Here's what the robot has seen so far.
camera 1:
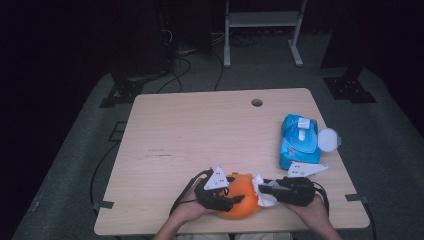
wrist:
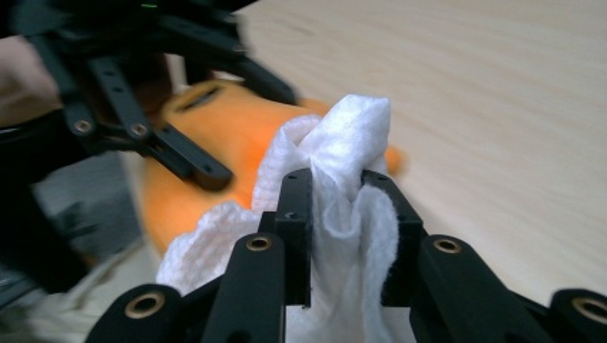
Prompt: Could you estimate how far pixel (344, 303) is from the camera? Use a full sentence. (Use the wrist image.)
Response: Pixel (344, 303) lies at roughly 8.0 centimetres from the camera.

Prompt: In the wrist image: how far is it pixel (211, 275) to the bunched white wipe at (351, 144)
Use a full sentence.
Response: The 3D distance between pixel (211, 275) and the bunched white wipe at (351, 144) comes to 6.0 centimetres.

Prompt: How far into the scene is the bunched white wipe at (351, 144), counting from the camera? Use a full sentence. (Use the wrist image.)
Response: Seen from the camera, the bunched white wipe at (351, 144) lies at a depth of 10.3 centimetres.

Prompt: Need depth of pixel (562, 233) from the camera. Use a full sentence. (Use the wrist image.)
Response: The distance from the camera to pixel (562, 233) is 16.5 centimetres.

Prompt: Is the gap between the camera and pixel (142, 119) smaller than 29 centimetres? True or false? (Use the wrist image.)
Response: True

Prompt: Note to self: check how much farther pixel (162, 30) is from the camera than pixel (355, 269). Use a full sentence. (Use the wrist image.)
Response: Pixel (162, 30) is farther from the camera than pixel (355, 269) by 8.9 centimetres.

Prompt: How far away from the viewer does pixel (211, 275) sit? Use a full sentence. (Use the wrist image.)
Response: The estimated depth of pixel (211, 275) from the camera is 9.3 centimetres.

